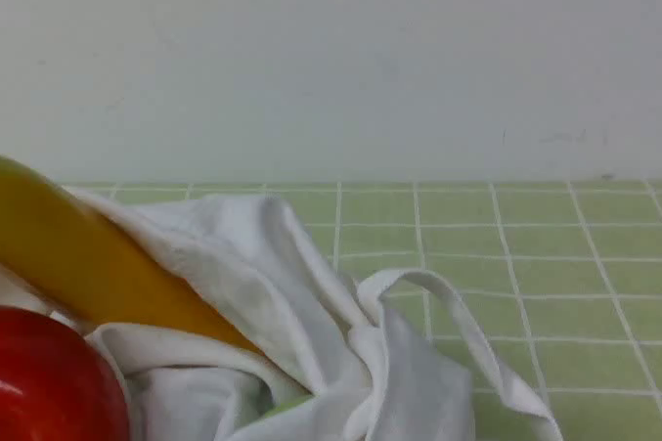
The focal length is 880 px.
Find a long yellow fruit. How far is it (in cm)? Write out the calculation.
Position in the image: (48, 236)
Edge pixels: (52, 303), (113, 223)
Size in the image = √((113 - 52)² + (303 - 223)²) = 101 px
Real size ≈ 3.4 cm
Distance = focal length × real size / size in the image = 880 × 3.4 / 101 = 29.6 cm
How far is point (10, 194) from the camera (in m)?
0.268
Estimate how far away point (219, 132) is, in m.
0.536
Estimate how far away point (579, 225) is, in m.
0.492
